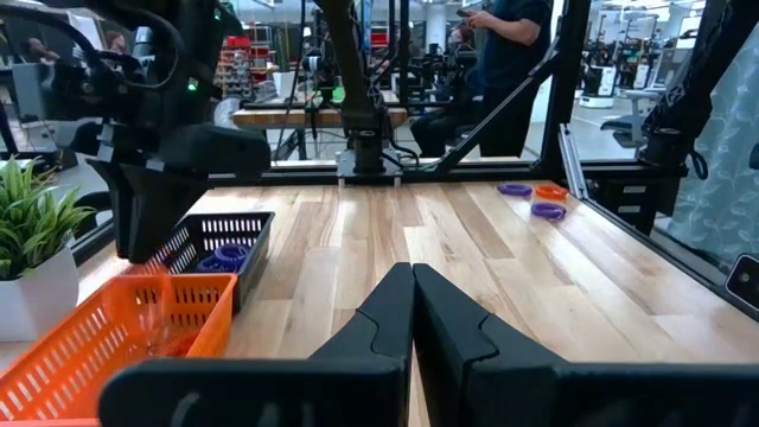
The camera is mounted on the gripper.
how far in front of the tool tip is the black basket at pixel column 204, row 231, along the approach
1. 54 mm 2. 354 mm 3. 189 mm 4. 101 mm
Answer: 2
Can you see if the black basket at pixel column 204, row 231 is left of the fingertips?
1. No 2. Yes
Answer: 2
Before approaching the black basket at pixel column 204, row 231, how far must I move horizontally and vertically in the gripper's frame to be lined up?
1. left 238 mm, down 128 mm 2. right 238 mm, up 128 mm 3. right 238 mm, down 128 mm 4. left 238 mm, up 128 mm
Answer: 1
